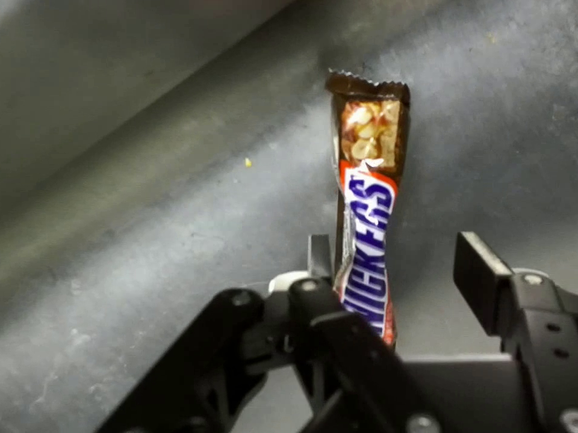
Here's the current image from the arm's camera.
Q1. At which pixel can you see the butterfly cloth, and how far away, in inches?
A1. I don't see any butterfly cloth in this image.

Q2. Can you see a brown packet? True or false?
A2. True

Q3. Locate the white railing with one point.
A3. I'd need a view that shows the white railing, and this one doesn't.

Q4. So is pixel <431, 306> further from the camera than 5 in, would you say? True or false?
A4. True

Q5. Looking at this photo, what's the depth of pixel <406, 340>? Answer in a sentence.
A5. That's 8.4 in.

